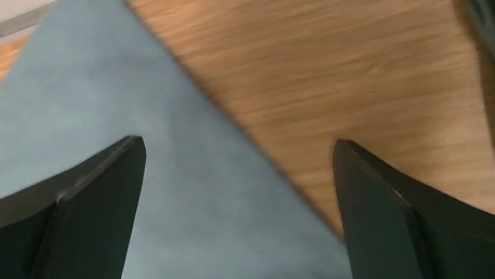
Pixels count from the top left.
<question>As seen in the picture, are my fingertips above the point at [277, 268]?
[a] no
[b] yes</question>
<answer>[b] yes</answer>
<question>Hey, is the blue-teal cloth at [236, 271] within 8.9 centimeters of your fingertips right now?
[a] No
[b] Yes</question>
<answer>[b] Yes</answer>
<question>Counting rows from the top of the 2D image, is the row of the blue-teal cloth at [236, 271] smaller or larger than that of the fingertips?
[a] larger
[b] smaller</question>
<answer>[a] larger</answer>
